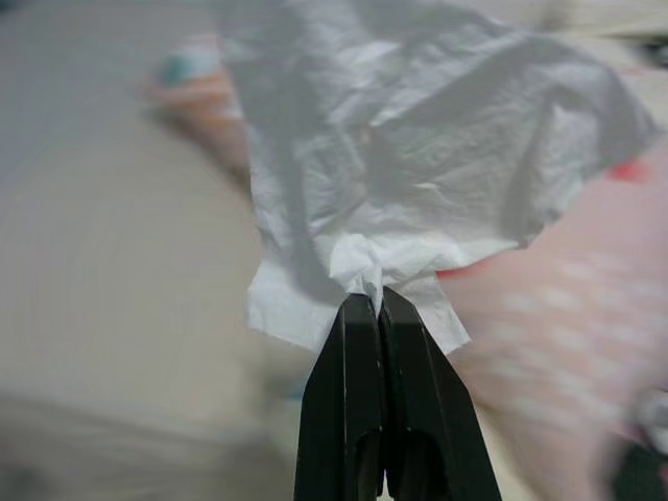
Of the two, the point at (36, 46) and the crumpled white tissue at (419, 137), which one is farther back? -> The point at (36, 46).
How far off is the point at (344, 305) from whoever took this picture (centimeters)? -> 9.8 cm.
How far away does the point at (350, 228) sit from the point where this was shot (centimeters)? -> 11.9 cm.
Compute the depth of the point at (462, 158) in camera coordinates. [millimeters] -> 115 mm.
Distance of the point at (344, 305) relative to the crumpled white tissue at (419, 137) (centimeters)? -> 5.0 cm.
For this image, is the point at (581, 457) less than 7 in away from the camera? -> No.
